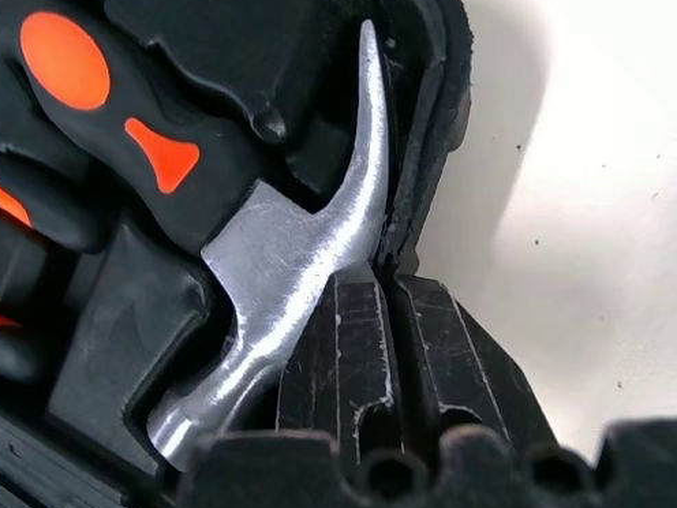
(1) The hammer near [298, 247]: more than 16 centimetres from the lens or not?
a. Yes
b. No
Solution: b.
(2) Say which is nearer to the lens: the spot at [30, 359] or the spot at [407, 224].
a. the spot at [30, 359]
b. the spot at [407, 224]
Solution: b.
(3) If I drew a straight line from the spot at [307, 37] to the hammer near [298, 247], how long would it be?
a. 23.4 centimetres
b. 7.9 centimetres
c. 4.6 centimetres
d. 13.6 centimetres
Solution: c.
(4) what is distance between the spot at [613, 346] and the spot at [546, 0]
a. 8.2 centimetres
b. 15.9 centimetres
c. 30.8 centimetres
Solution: a.
